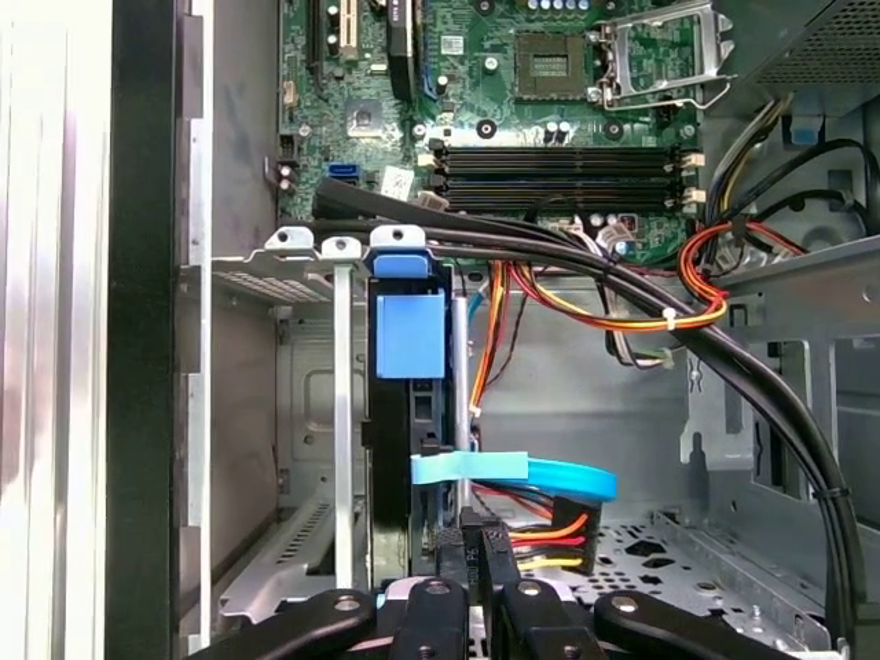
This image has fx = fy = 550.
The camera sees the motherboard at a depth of 0.32 m.
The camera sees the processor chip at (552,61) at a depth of 0.32 m.
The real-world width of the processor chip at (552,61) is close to 0.04 m.
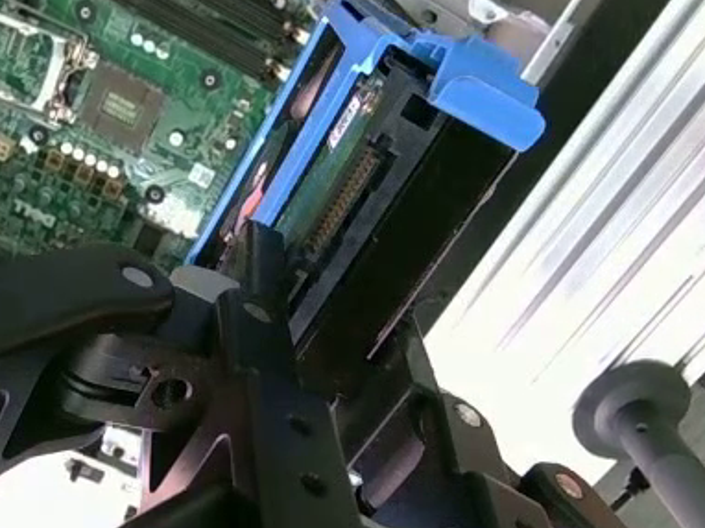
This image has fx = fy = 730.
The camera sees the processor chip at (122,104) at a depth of 0.41 m.
